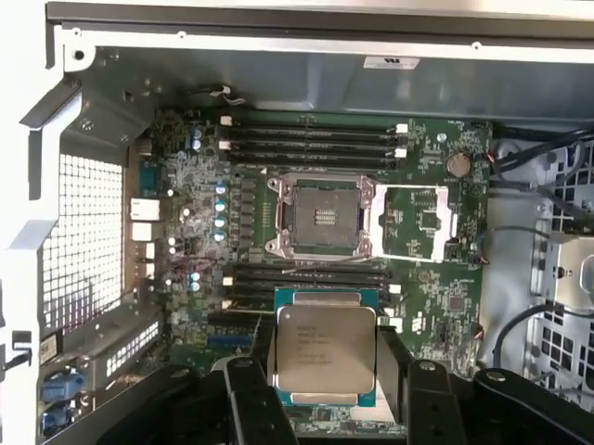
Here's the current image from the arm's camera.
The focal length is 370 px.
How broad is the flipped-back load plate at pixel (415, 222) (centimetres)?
around 6.9 centimetres

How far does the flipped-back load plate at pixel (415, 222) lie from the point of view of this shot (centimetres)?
around 32.5 centimetres

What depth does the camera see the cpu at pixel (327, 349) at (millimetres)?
around 159 millimetres

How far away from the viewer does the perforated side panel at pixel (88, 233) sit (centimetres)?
around 24.6 centimetres

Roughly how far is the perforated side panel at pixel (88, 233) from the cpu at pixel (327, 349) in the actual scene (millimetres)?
around 184 millimetres

